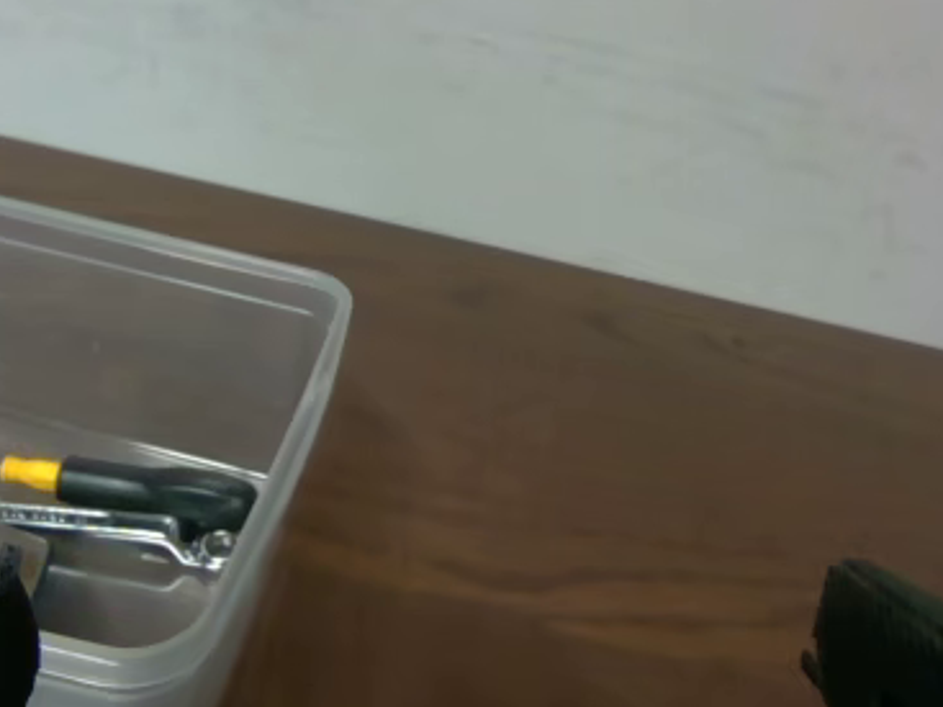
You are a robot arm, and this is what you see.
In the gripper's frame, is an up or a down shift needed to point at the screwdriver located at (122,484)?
It's down in the gripper's frame.
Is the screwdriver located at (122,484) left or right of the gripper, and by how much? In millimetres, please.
112 mm left, approximately.
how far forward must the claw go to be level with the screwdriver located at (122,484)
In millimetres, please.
Around 195 mm to go.
